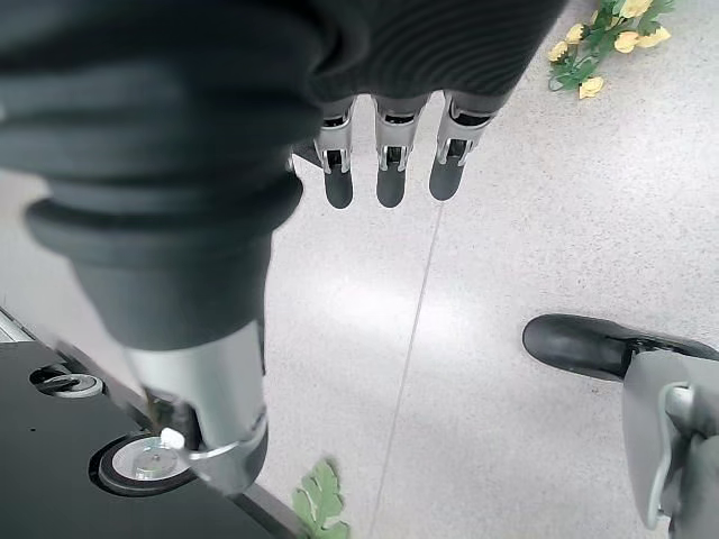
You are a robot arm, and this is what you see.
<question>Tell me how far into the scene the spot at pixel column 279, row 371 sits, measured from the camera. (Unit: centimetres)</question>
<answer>61.6</answer>
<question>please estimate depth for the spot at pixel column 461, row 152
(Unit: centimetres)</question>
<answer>14.7</answer>
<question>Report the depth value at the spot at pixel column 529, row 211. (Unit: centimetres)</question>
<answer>44.9</answer>
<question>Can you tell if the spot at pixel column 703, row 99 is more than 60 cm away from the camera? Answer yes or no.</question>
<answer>no</answer>
